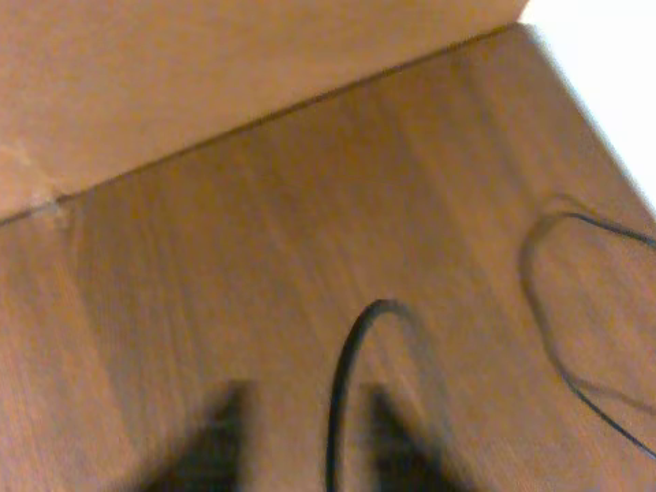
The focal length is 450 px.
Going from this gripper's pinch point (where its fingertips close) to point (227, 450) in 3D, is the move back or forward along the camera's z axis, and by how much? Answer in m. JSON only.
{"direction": "back", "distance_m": 0.027}

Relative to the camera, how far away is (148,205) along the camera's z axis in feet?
1.106

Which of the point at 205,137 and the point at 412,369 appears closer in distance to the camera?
the point at 412,369

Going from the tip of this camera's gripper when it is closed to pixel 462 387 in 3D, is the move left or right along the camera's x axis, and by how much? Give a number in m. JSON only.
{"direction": "right", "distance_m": 0.098}

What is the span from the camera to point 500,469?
300 millimetres

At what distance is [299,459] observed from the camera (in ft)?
0.967

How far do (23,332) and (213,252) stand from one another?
5.68 inches

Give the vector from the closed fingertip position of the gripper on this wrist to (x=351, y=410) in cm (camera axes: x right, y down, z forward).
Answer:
(2.0, 7.9, 21.0)

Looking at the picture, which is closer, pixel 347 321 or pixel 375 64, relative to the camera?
pixel 347 321

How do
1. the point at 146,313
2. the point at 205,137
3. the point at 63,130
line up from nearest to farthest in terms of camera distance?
the point at 63,130, the point at 146,313, the point at 205,137

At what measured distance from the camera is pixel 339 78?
0.363 meters

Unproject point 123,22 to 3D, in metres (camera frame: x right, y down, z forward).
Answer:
(-0.109, -0.119, 0.232)

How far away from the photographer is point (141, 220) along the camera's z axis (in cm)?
33.3

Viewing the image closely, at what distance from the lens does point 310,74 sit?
0.340m

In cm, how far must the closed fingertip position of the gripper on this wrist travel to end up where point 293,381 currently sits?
22.3

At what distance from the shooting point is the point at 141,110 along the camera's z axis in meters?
0.295

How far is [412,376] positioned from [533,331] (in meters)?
0.097

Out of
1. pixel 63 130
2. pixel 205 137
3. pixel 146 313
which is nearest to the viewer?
pixel 63 130

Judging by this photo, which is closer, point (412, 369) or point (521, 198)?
point (412, 369)

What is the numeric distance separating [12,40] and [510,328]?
352 millimetres

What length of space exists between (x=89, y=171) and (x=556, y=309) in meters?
0.363

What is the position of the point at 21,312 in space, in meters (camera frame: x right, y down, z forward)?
(-0.220, 0.048, 0.310)

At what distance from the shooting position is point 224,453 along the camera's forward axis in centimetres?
6.6

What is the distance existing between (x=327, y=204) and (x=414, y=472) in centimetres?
29.2

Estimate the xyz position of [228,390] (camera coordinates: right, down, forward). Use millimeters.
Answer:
(-68, 99, 304)

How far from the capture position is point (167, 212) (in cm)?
33.6

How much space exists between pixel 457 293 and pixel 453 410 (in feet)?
0.272
